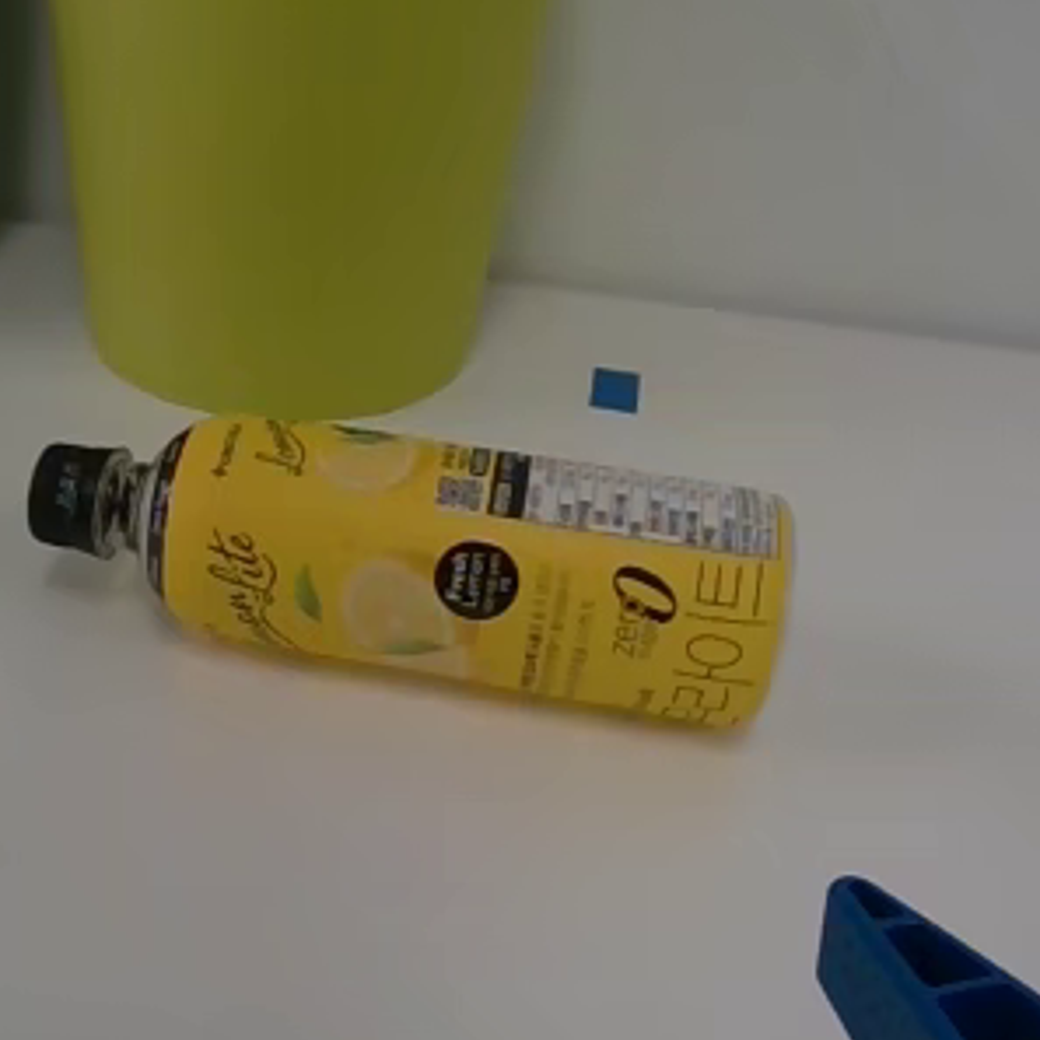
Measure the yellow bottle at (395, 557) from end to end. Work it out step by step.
True size ≈ 20.4 cm
Edges: (28, 498), (782, 620)
Size in pixels = sqrt((782 - 28)^2 + (620 - 498)^2) = 764 px
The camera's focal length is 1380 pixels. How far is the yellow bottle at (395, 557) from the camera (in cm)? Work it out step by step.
Depth = focal length * true size / size in pixels = 1380 * 20.4 / 764 = 36.8 cm
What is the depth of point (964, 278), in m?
0.612
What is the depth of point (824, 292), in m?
0.628
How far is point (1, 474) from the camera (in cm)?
46.9
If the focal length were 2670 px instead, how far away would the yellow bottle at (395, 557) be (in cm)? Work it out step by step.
Depth = focal length * true size / size in pixels = 2670 * 20.4 / 764 = 71.3 cm
